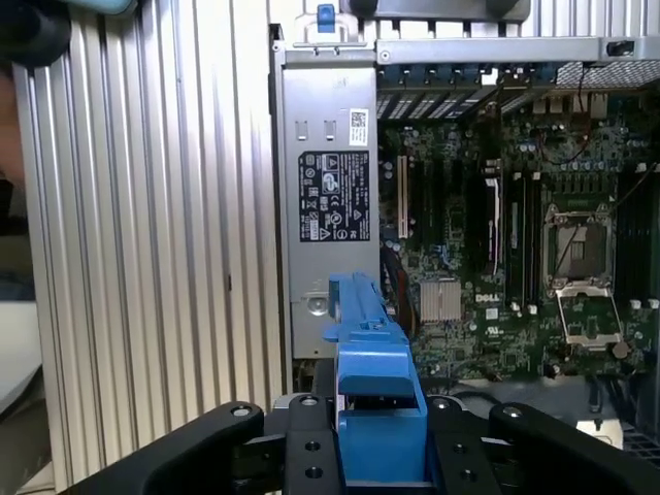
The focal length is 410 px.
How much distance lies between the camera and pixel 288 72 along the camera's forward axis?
0.289m

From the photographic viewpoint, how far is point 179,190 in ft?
1.536

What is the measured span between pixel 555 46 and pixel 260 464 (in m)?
0.323

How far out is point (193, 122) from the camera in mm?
462

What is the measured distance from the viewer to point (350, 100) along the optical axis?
11.53 inches

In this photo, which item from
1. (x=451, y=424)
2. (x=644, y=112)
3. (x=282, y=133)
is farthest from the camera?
(x=644, y=112)

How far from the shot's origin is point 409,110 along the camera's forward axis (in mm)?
398

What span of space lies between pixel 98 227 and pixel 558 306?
53.2cm

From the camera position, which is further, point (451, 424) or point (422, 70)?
point (422, 70)

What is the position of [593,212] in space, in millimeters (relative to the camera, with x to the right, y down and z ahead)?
(288, -44, 442)

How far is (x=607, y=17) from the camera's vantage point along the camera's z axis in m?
0.458

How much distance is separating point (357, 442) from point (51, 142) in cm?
51.9

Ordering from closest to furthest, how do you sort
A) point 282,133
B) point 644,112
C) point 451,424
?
point 451,424, point 282,133, point 644,112

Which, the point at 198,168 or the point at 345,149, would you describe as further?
the point at 198,168

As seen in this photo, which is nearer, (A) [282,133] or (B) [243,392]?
(A) [282,133]

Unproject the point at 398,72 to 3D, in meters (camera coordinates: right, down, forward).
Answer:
(0.052, -0.135, 0.304)

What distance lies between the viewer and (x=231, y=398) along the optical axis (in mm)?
486

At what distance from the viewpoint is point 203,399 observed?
1.609 ft

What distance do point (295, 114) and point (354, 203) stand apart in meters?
0.076

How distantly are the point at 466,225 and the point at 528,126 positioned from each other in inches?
4.76

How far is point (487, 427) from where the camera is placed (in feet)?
0.377

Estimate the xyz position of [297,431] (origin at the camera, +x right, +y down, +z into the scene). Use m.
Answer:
(-0.008, 0.044, 0.101)

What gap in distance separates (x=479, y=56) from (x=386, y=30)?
0.207 meters
